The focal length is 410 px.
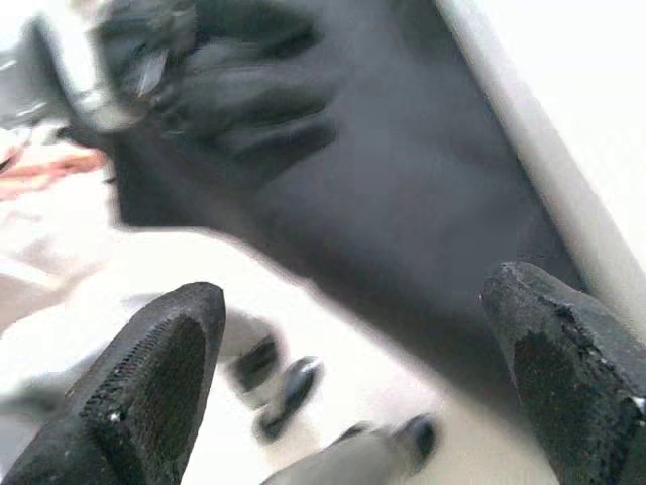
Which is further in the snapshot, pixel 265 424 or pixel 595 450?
pixel 265 424

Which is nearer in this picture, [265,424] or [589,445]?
[589,445]

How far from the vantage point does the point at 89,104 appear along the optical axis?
204 mm

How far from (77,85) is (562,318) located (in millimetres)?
228

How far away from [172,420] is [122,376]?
0.01 meters

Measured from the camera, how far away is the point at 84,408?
0.06 metres

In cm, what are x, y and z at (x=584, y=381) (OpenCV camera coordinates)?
(4.3, 2.4, 6.7)

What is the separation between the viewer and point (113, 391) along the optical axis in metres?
0.06

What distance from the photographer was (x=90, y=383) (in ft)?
0.21

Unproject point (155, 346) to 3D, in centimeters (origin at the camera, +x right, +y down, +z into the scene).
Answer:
(-2.9, 1.9, 7.1)

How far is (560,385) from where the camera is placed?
7.1 centimetres

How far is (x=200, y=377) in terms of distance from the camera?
8.4cm

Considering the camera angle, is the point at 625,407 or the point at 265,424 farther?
the point at 265,424

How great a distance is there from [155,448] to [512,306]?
71 millimetres

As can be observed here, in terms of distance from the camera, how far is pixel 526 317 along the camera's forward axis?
7.9cm

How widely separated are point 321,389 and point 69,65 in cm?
74.9

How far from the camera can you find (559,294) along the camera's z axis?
0.08 metres

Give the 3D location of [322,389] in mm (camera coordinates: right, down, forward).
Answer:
(0, 307, 826)

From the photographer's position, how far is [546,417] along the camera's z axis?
72 mm

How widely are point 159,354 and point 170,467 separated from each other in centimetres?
2.1

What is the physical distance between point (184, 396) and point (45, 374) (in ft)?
0.99
